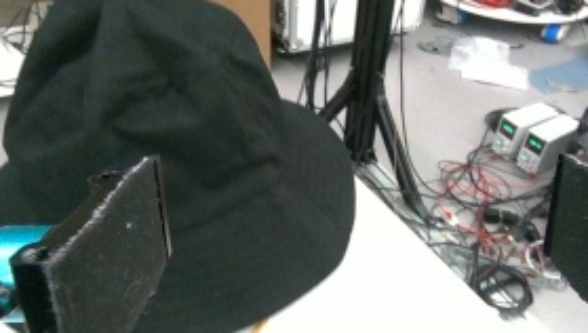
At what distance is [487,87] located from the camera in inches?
81.13

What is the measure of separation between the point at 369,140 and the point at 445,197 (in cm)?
30.7

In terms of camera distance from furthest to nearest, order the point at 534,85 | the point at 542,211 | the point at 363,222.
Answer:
1. the point at 534,85
2. the point at 542,211
3. the point at 363,222

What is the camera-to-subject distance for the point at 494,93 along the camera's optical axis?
2017mm

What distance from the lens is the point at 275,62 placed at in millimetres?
2155

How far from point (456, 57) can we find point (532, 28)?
70.7 centimetres

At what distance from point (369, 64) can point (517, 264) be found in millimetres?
705

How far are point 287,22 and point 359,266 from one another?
1.667m

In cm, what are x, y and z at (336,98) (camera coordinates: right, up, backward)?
(13.6, 22.0, -146.0)

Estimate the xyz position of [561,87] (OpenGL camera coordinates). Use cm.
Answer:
(124.2, 36.7, -206.9)

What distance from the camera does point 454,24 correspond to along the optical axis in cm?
261.2

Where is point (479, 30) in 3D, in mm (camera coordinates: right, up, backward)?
(1054, 773, -2544)

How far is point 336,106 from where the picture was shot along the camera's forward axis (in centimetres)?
145.9

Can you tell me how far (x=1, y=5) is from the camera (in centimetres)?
216.7

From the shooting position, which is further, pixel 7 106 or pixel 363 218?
pixel 7 106

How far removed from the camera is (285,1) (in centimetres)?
191.2

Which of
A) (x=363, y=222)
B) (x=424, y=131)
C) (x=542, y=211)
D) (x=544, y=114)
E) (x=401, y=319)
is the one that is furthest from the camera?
(x=424, y=131)

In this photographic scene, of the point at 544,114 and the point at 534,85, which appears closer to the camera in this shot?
the point at 544,114

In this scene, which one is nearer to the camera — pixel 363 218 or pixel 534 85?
pixel 363 218

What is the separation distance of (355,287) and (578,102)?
6.472 feet

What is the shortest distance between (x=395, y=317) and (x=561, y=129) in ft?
4.569

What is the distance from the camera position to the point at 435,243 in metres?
1.314

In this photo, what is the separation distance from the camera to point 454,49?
2.327m
